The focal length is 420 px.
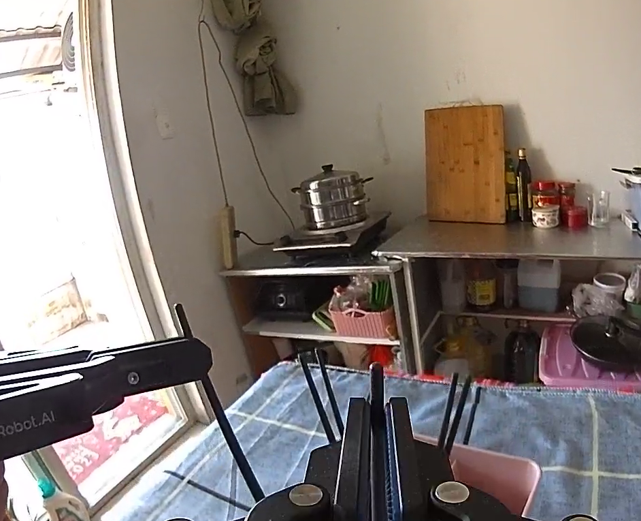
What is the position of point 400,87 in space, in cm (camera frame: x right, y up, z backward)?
(29.8, 69.4, -154.8)

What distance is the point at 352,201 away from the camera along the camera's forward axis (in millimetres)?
1479

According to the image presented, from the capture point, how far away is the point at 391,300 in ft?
4.475

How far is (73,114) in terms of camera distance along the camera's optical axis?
279.7 cm

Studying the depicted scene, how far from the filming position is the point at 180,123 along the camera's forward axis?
1.436 m

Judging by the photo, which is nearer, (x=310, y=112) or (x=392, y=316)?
(x=392, y=316)

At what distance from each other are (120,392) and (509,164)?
151.9 cm

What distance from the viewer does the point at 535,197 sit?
4.381ft

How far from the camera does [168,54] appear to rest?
1.353 metres

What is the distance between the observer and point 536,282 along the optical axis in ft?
4.445

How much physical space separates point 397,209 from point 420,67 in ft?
1.946

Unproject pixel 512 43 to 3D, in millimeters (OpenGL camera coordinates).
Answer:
(667, 823, -1277)

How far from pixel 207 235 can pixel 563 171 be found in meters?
1.339

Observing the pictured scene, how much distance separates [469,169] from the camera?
57.03 inches

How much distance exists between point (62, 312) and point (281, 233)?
2.905 metres

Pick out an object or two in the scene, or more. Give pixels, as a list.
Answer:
- window (1, 122)

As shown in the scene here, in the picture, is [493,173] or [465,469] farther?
[493,173]

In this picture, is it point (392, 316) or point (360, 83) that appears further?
point (360, 83)
